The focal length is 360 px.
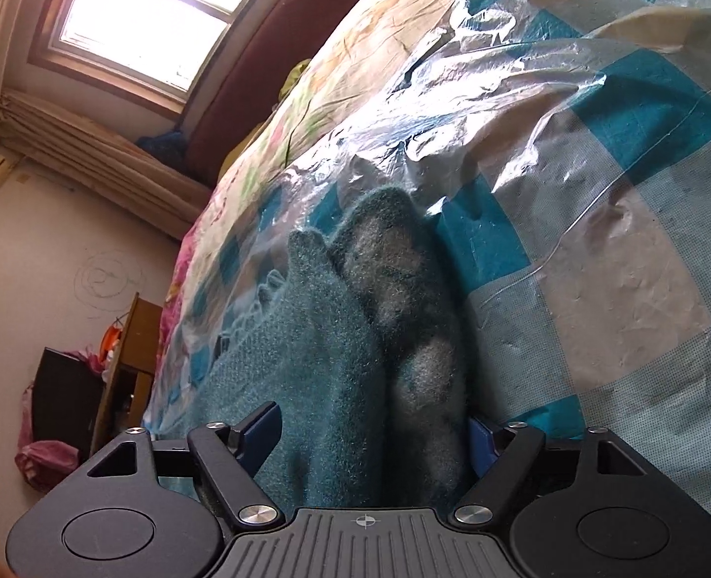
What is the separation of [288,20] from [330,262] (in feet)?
6.386

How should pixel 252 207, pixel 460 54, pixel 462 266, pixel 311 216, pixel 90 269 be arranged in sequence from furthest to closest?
pixel 90 269, pixel 252 207, pixel 311 216, pixel 460 54, pixel 462 266

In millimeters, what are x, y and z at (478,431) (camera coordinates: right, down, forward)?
(36, 42, 99)

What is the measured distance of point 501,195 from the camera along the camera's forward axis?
15.5 centimetres

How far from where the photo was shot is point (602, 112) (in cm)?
11.6

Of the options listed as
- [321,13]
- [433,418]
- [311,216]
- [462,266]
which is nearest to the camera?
[433,418]

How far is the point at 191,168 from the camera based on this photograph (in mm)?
2185

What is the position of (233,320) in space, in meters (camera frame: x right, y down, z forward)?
(-0.145, 0.036, 0.420)

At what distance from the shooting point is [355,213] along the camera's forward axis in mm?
183

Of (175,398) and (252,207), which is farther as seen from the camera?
(175,398)

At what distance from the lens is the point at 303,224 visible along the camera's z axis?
327mm

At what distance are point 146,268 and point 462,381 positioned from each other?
100.76 inches

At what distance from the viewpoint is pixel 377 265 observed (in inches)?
6.48

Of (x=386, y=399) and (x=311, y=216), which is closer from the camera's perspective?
(x=386, y=399)

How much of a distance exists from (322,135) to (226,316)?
0.831ft

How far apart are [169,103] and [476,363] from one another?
8.471ft

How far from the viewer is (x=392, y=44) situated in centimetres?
40.4

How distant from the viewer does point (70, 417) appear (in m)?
1.319

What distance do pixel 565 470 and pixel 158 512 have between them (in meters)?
0.089

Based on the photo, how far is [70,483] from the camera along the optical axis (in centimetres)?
5.0

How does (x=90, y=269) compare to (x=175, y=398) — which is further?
(x=90, y=269)

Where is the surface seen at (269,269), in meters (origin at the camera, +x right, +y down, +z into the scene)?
(-0.086, -0.021, 0.363)

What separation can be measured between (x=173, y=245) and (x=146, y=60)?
1.374 m
